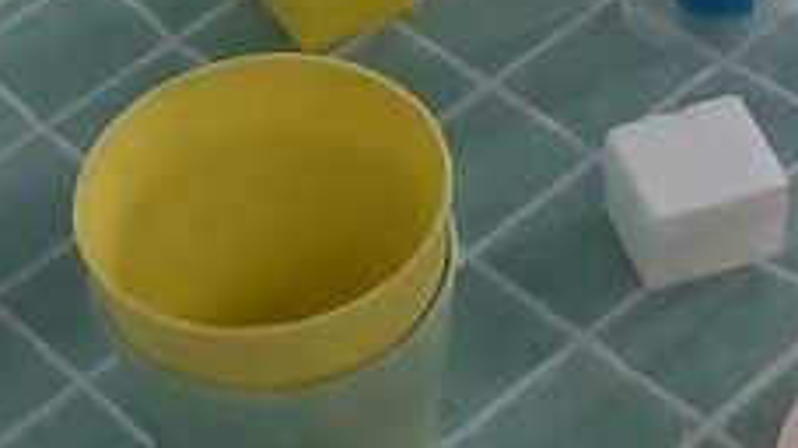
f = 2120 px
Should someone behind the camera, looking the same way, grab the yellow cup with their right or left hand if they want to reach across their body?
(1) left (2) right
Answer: (2)
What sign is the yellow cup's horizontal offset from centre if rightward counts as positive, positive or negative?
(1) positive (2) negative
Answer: (2)
